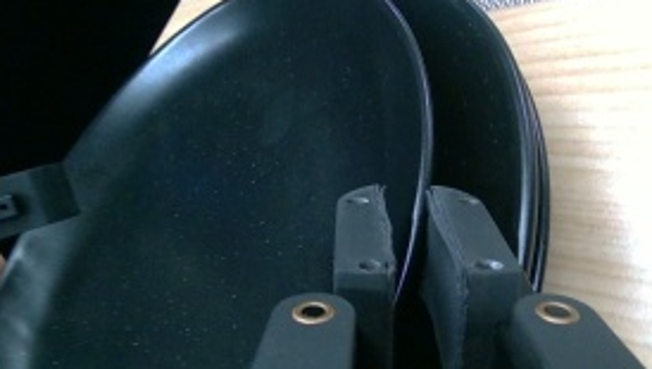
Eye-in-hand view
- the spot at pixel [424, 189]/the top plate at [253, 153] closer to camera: The spot at pixel [424, 189].
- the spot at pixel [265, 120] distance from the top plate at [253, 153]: 1.4 centimeters.
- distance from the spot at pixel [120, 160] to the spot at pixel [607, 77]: 21.4 centimeters.
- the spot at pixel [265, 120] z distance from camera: 21.2 centimeters.
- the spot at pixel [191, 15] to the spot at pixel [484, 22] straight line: 34.7 centimeters.
